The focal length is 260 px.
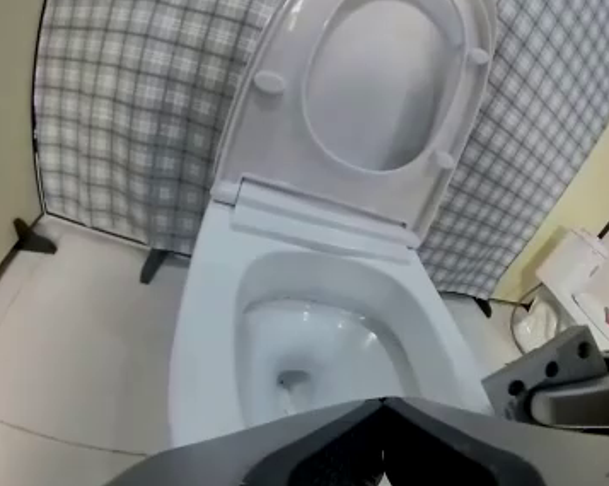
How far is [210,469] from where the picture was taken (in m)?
0.051

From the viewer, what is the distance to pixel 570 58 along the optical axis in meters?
0.466

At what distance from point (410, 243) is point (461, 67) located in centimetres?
32.0

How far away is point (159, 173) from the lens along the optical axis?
673 mm

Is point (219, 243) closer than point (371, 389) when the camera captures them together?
Yes

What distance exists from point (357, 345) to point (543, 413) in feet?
1.177

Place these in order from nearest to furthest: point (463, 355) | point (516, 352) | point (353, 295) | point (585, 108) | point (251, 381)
1. point (463, 355)
2. point (251, 381)
3. point (353, 295)
4. point (585, 108)
5. point (516, 352)

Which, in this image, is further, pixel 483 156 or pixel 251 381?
pixel 483 156

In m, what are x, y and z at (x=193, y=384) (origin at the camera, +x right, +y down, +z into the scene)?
(-0.088, 0.104, 0.181)

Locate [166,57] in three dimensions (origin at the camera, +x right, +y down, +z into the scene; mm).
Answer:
(-338, -425, 527)

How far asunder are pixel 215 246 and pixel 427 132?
37.7 centimetres

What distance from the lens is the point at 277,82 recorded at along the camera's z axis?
317 mm

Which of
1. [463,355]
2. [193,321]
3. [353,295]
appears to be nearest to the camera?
[193,321]

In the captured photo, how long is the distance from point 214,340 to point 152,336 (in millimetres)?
547

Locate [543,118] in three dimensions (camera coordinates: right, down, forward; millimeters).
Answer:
(775, -455, 597)

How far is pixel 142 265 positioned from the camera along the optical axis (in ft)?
2.619

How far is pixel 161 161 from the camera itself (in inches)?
25.87

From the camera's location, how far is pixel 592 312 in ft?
2.067

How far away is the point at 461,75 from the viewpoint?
1.061 feet

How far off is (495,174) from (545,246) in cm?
66.5

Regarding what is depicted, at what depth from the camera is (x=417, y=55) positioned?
0.361 m

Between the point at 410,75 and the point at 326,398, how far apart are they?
1.985 feet

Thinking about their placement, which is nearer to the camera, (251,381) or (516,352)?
(251,381)
